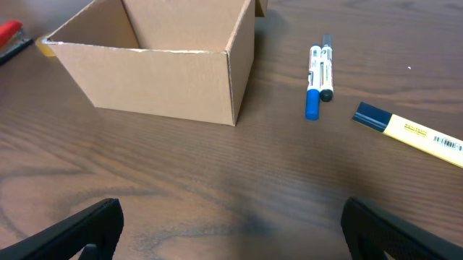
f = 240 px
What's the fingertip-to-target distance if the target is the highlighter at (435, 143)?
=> 24.0 cm
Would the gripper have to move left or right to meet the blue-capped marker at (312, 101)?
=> right
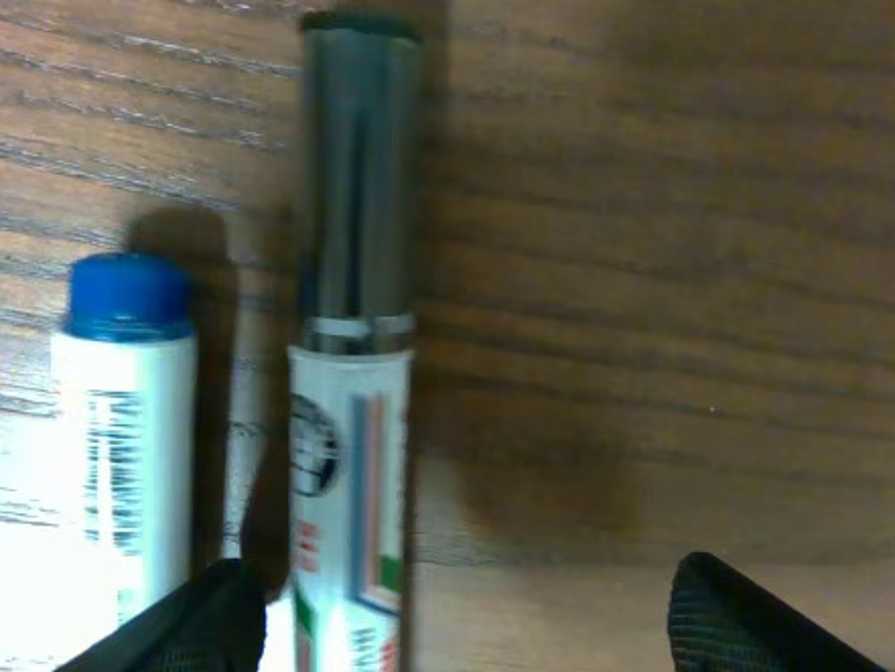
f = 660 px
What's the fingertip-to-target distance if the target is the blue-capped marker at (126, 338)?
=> 5.7 cm
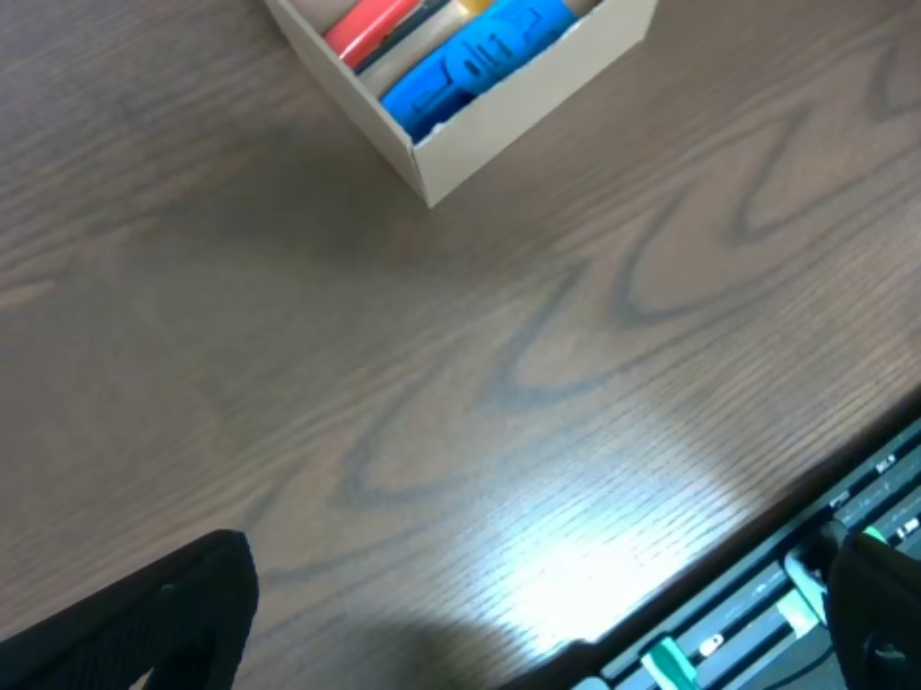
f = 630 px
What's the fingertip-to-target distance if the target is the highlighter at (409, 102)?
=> 36.1 cm
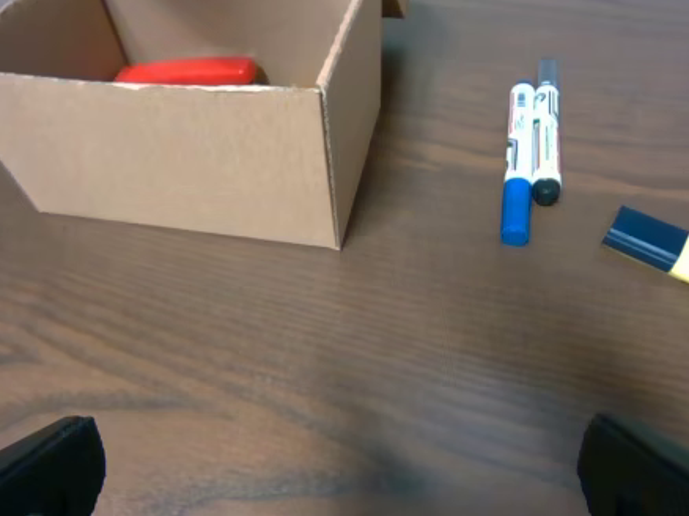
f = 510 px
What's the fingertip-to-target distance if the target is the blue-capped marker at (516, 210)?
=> 20.8 cm
